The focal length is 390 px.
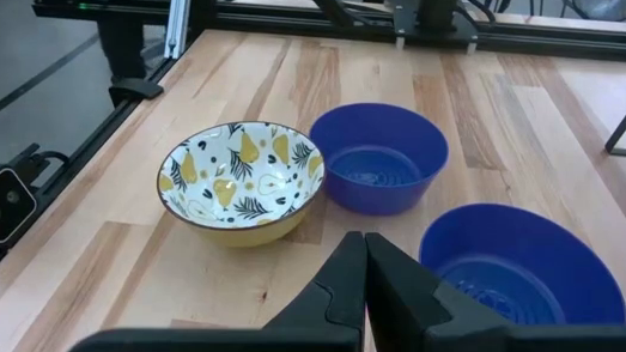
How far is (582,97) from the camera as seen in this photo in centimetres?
48.9

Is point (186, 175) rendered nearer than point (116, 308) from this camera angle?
No

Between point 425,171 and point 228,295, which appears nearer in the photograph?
point 228,295

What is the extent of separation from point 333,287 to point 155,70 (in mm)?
515

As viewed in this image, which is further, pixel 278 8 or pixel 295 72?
pixel 278 8

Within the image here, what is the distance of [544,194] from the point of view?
0.35 m

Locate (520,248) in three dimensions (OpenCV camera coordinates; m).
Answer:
(0.151, 0.053, 0.277)

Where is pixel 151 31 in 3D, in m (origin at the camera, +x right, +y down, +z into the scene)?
(-0.268, -0.239, 0.654)

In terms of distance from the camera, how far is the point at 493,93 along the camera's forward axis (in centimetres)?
49.0

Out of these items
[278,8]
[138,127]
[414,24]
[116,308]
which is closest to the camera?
[116,308]

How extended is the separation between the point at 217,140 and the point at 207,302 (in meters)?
0.13

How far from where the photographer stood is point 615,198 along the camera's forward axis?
1.140ft

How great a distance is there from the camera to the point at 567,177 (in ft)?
1.21

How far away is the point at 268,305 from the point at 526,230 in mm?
188

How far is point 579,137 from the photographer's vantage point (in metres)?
0.42

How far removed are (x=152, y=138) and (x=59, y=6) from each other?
0.41 m

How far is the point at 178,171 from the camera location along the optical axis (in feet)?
0.97

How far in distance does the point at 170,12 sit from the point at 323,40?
224mm

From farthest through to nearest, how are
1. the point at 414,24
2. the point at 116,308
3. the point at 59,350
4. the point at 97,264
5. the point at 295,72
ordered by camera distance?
1. the point at 414,24
2. the point at 295,72
3. the point at 97,264
4. the point at 116,308
5. the point at 59,350

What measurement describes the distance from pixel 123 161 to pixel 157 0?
15.33 inches

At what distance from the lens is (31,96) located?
214.5 cm

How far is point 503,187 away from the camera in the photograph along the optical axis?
357 millimetres

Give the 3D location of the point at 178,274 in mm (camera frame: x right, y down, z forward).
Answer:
(-96, 71, 282)
